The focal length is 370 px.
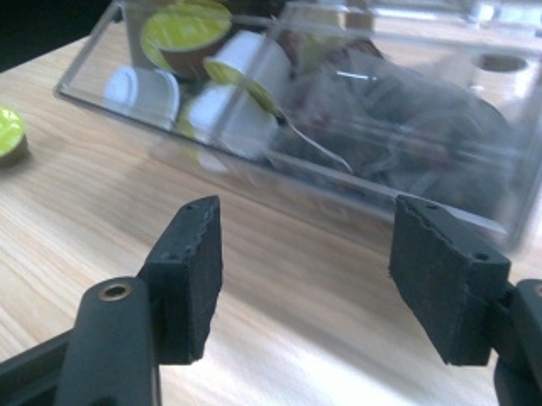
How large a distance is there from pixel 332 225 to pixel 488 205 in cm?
9.7

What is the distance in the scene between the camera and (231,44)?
0.21m

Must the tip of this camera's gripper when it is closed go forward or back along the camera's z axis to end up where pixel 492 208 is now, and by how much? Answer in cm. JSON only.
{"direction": "forward", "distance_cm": 2.6}

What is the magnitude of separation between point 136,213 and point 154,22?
126mm

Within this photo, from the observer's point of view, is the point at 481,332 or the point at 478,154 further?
the point at 478,154

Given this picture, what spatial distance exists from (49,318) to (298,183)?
16.2 centimetres

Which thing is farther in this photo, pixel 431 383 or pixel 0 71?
pixel 0 71

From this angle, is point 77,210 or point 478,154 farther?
point 77,210

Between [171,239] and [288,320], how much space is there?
125 mm

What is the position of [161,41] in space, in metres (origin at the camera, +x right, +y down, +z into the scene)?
(-0.064, -0.095, 0.216)

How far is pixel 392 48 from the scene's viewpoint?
0.668 ft

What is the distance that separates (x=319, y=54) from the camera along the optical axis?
0.21 metres

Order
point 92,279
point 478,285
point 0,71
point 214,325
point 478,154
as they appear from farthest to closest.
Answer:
point 0,71, point 92,279, point 214,325, point 478,154, point 478,285

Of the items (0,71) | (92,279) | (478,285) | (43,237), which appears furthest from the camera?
(0,71)

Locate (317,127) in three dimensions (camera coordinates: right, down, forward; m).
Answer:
(0.022, -0.036, 0.176)

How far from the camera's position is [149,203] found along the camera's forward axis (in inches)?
10.45

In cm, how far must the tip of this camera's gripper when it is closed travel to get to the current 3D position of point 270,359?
9.4

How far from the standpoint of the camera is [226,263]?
0.22m

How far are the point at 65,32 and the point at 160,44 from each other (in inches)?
18.05

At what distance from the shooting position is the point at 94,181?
293mm

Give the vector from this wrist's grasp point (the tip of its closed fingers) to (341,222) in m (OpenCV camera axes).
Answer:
(0.032, 0.005, 0.106)

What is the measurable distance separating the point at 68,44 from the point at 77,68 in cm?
39.3

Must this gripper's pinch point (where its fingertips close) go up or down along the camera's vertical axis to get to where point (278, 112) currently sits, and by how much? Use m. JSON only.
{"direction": "up", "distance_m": 0.059}

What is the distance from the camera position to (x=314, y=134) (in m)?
0.17

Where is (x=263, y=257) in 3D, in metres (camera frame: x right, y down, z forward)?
(-0.004, 0.033, 0.220)

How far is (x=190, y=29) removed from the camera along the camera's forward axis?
0.717 ft

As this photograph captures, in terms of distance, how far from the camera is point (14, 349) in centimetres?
19.3
